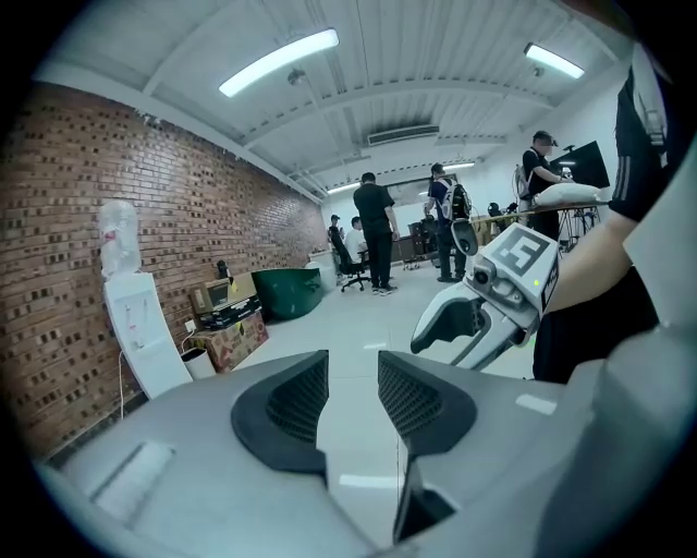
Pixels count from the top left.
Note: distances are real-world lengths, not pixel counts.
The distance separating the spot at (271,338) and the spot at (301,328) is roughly 0.31m.
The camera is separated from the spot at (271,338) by 1.49m.
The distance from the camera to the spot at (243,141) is 1.89m.
